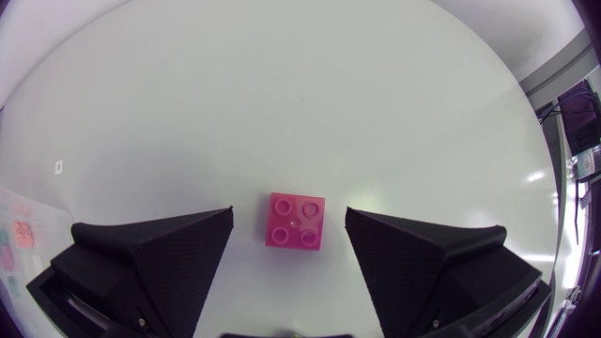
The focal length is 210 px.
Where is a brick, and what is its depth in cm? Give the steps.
Pixel: (296, 222)
Edge pixels: (266, 219), (322, 224)
Size in pixels = √((322 - 266)² + (224 - 219)²) = 56 px
Real size ≈ 3.1 cm
Depth = focal length × real size / size in pixels = 210 × 3.1 / 56 = 11.6 cm
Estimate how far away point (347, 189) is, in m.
0.141
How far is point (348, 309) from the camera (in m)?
0.119
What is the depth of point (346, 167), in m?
0.145
